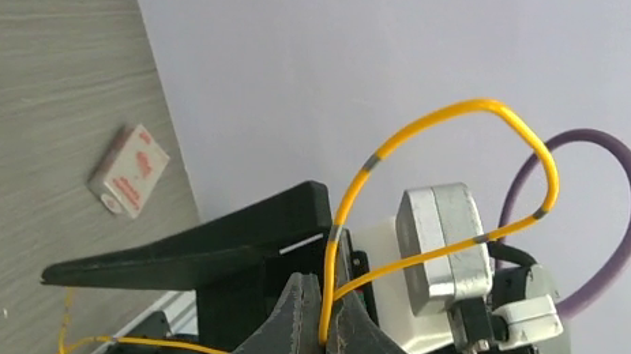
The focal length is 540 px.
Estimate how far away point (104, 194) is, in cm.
64.3
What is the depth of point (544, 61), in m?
0.67
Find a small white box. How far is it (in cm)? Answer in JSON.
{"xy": [127, 176], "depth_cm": 66.5}
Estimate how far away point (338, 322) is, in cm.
10.2
